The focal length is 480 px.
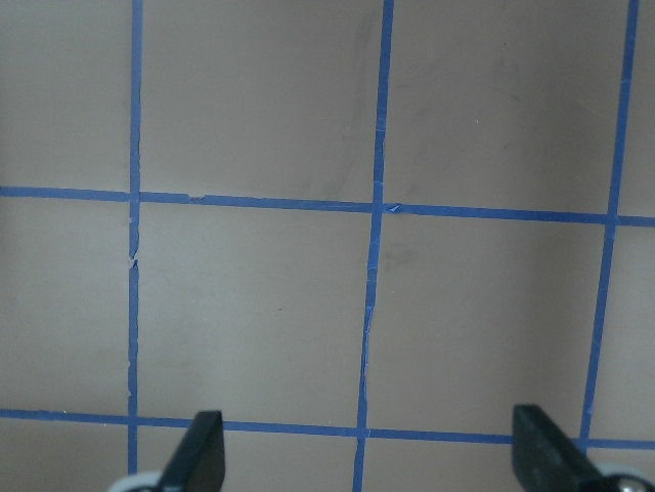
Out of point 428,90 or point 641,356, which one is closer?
point 428,90

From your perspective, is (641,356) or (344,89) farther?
(641,356)

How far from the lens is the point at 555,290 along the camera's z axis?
48.6 centimetres

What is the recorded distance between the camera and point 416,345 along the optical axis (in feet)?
1.621

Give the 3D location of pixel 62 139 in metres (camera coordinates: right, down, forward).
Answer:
(-0.264, -0.107, 0.470)

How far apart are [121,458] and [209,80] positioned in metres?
0.407

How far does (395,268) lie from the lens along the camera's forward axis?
1.589 ft

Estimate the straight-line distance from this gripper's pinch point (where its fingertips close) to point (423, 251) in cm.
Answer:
33.7

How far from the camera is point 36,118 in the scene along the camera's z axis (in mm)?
468

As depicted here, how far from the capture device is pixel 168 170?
18.64 inches

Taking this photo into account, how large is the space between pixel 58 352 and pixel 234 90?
1.068 feet

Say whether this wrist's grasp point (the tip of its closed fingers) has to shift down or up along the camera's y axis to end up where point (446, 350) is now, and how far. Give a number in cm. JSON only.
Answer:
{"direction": "down", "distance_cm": 4.8}

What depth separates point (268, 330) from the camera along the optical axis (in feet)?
1.617

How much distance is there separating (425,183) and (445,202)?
2.8cm

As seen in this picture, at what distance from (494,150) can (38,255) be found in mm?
472

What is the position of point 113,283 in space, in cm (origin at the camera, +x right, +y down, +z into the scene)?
(-22.1, 3.6, 48.7)

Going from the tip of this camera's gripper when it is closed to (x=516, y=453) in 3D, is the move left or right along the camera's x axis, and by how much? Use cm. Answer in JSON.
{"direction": "right", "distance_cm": 4.4}

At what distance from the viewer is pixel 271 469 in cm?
51.2

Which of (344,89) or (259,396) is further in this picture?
(259,396)

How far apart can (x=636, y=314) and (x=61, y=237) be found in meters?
0.593

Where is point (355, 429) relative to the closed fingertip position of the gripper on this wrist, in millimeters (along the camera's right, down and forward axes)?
(16, 136, 345)

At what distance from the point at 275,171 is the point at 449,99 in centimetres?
18.4

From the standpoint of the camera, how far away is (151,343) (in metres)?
0.495

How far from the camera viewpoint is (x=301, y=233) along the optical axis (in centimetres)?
48.1

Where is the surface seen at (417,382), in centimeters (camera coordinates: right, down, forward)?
(9.3, 14.2, 49.9)
